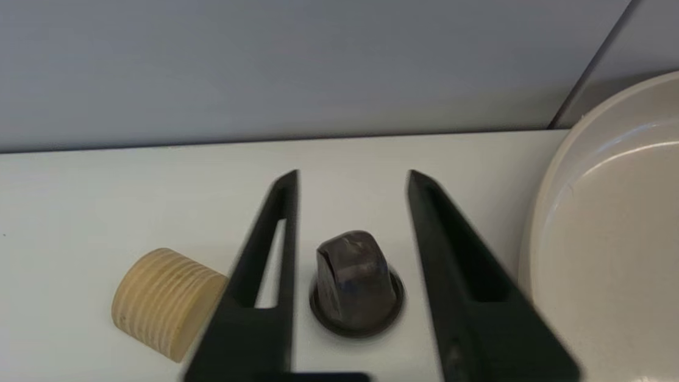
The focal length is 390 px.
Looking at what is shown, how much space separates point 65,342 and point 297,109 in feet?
0.47

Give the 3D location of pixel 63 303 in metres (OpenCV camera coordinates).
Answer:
(-0.120, 0.049, 0.164)

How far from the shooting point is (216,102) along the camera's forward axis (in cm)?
18.6

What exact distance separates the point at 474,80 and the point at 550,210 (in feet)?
0.21

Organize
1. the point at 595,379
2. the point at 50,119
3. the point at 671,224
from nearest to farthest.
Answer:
1. the point at 595,379
2. the point at 671,224
3. the point at 50,119

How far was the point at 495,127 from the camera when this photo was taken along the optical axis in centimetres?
20.6

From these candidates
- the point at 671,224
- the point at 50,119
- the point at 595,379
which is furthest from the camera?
the point at 50,119

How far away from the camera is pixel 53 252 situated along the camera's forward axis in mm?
177

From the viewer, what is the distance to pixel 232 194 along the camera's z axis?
0.624 feet

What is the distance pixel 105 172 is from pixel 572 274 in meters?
0.22

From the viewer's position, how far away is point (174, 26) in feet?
0.49

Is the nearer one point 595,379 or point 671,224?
point 595,379

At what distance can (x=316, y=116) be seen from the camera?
196mm

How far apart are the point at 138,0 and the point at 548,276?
186mm

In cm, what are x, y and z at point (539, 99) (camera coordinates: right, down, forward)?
(9.5, -4.3, 19.0)

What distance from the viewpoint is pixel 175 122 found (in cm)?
19.6

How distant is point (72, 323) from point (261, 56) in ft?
0.45

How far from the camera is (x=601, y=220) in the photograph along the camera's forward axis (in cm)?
16.8

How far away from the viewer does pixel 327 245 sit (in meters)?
0.15

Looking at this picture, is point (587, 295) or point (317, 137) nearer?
point (587, 295)

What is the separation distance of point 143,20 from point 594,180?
19.8 centimetres

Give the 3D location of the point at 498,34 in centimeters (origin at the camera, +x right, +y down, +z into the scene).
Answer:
(6.3, -6.2, 15.9)

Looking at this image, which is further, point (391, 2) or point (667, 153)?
point (667, 153)
